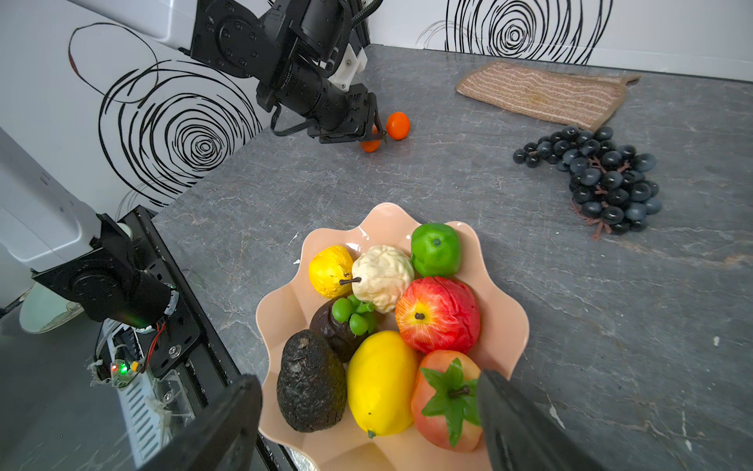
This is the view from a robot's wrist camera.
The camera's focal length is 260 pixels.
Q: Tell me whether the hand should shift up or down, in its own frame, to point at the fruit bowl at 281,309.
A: Down
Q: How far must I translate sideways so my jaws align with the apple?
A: 0.06 metres right
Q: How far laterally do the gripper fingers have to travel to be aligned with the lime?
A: 0.06 metres right
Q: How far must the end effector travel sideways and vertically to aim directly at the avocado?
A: 0.04 metres left, 0.09 metres down
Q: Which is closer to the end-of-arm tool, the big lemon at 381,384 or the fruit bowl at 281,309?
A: The big lemon
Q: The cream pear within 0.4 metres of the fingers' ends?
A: Yes
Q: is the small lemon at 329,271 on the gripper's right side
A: No
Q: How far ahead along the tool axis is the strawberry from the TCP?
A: 0.04 metres
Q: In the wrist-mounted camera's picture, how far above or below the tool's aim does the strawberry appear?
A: 0.08 metres down
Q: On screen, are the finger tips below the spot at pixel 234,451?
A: No
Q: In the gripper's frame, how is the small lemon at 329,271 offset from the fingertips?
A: 0.04 metres left, 0.07 metres down, 0.17 metres forward
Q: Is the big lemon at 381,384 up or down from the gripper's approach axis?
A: Down
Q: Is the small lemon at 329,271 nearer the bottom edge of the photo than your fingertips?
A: No
